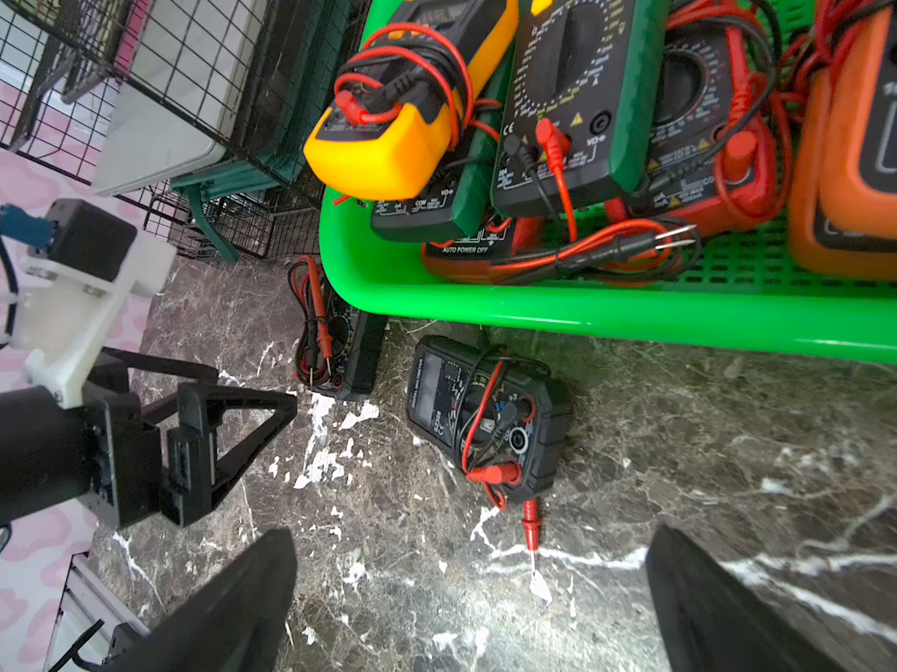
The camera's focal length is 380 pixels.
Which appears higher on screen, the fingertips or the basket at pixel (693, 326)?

the basket at pixel (693, 326)

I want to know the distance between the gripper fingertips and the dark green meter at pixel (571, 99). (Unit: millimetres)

about 181 millimetres

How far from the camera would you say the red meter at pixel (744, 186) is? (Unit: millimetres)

about 168 millimetres

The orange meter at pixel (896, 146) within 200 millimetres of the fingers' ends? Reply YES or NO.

YES

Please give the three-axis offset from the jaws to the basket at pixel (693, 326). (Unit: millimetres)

75 millimetres right, then 34 millimetres up, then 54 millimetres forward

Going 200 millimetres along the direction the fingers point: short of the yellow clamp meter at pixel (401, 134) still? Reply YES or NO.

NO

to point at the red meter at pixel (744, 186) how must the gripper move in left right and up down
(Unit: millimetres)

122 millimetres right, then 69 millimetres up

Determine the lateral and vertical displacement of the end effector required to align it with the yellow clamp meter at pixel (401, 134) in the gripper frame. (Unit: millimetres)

32 millimetres left, then 88 millimetres up

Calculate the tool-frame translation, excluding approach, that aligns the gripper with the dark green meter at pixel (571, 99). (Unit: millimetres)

46 millimetres right, then 102 millimetres up

